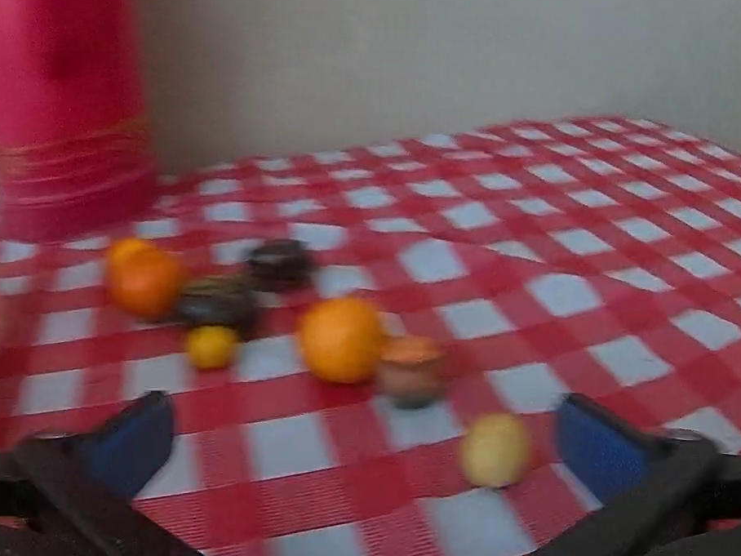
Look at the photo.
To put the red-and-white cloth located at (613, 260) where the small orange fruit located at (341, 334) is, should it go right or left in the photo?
left
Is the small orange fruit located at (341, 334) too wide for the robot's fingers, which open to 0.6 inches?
yes
